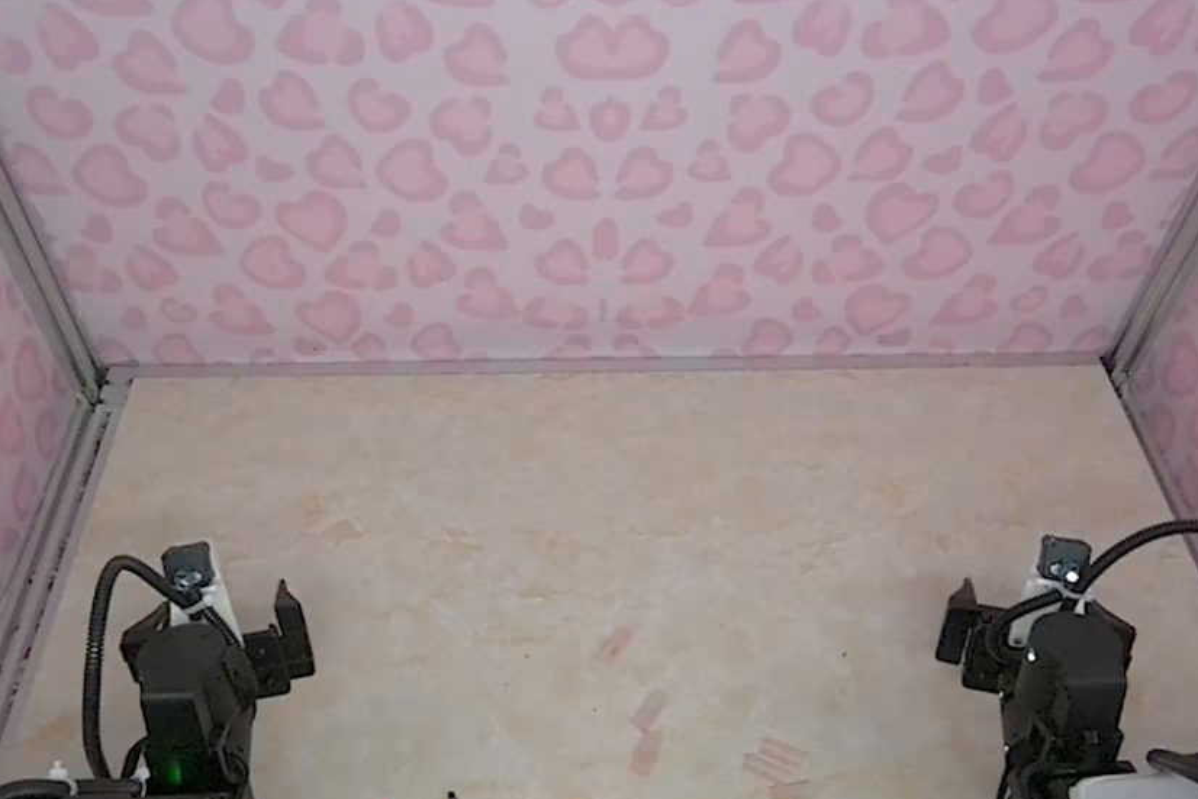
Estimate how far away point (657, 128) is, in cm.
104.1
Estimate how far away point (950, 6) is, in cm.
95.5
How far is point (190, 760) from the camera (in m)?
0.720
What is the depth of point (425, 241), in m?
1.139
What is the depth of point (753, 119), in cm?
103.9
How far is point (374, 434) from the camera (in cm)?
118.1
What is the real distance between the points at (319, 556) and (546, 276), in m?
0.384
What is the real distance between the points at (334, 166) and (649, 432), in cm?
42.7
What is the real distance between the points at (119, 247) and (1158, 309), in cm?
112.7
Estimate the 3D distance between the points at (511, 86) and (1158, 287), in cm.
73.2
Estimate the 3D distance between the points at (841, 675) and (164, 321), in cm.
81.3
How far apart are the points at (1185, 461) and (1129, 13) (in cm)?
48.3
